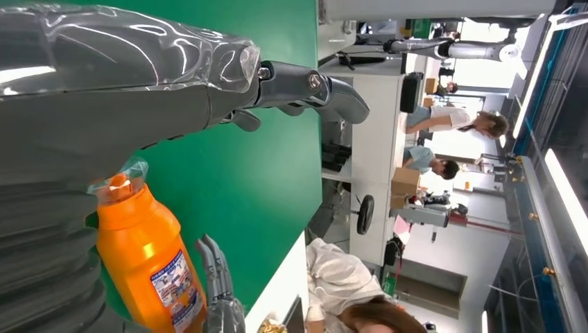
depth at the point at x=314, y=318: 103.2 cm.
